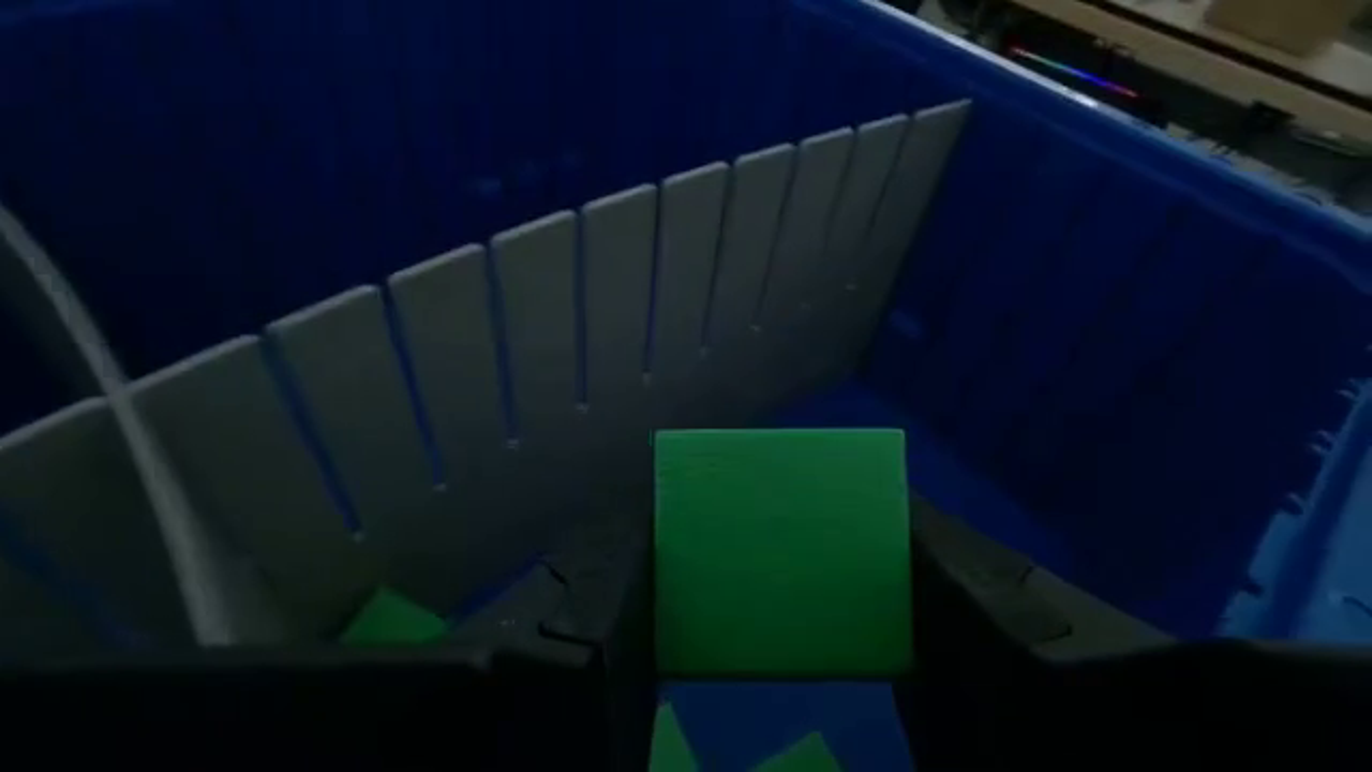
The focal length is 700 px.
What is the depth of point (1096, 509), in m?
0.337
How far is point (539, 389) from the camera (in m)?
0.258
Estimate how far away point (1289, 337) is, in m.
0.254
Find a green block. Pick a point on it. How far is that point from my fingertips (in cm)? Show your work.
Where the fingertips would meet: pixel (759, 505), depth ≈ 10.9 cm
Green block: pixel (777, 550), depth ≈ 8.6 cm
Forward = object depth − fingertip depth = 8.6 − 10.9 = -2.3 cm
Right of the fingertips ≈ 0.0 cm
Down from the fingertips ≈ 0.2 cm
Total distance = √(forward² + right² + down²) = √((-2.3)² + 0.0² + 0.2²) = 2.3 cm
